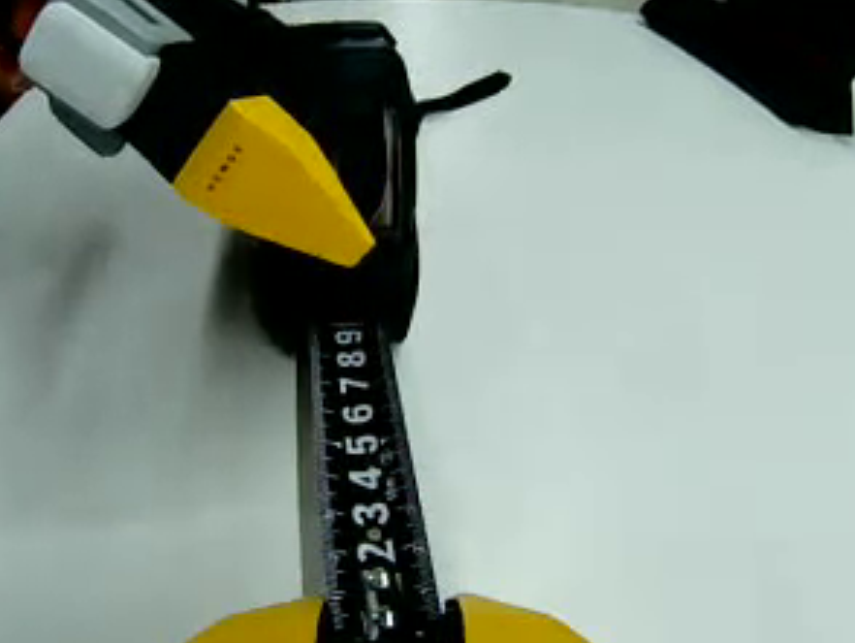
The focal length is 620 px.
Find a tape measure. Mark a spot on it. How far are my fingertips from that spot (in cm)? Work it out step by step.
Where the fingertips would meet: pixel (411, 578), depth ≈ 12.5 cm
Tape measure: pixel (379, 594), depth ≈ 11.1 cm
Ahead = object depth - fingertip depth = 11.1 - 12.5 = -1.4 cm
Right of the fingertips ≈ -0.7 cm
Down from the fingertips ≈ -0.3 cm
Total distance = sqrt(ahead^2 + right^2 + down^2) = sqrt((-1.4)^2 + (-0.7)^2 + (-0.3)^2) = 1.6 cm
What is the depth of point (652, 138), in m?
0.322
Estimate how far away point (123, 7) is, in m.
0.131
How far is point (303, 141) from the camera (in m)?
0.152
